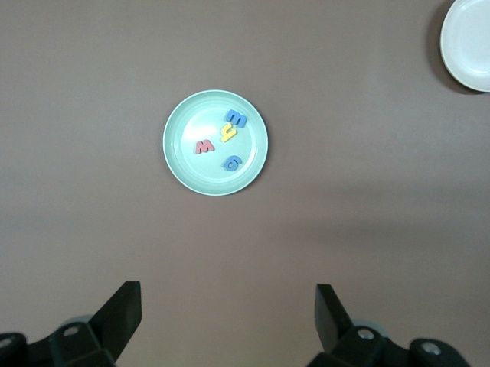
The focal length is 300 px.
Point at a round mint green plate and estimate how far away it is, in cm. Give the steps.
Position in the image: (196, 152)
Endpoints: (215, 90), (215, 195)
Size in pixels = 195 - 90 = 105 px
Actual size ~ 19.9 cm
Distance from the camera = focal length * actual size / size in pixels = 300 * 19.9 / 105 = 56.9 cm
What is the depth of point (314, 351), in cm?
64.2
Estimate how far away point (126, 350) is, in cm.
64.5
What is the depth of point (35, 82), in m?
0.577
